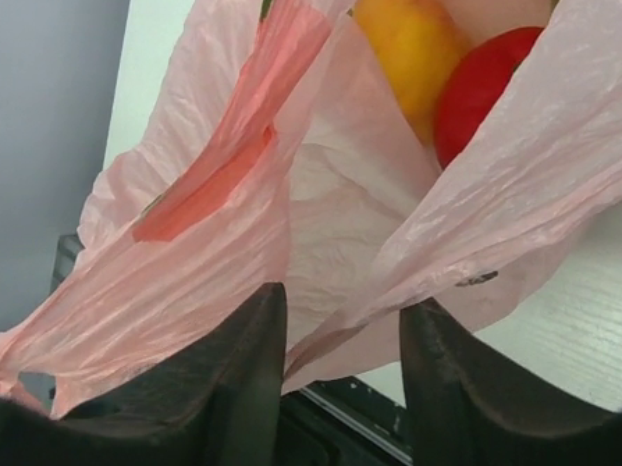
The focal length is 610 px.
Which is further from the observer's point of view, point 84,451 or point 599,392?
point 599,392

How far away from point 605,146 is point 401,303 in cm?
5.4

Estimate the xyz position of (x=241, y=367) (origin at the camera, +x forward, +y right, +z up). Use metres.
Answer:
(0.094, -0.010, -0.021)

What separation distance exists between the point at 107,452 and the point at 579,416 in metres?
0.05

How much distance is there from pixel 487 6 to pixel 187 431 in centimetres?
29.6

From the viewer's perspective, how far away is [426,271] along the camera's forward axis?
13.1 cm

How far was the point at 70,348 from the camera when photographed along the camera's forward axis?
0.17m

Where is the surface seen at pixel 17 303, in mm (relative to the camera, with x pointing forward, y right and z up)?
(620, -290, -70)

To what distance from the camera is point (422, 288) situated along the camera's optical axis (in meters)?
0.13

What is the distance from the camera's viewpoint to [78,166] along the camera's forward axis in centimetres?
61.4

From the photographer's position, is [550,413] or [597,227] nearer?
[550,413]

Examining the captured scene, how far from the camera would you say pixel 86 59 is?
58.4cm

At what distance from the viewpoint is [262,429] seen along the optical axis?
0.11 meters

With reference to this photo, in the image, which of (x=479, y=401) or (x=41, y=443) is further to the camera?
(x=479, y=401)

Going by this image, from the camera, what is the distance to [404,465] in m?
0.35

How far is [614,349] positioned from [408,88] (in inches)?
5.92

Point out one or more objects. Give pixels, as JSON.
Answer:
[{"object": "red tomato-like fruit", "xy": [484, 86]}]

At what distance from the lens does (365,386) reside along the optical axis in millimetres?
366
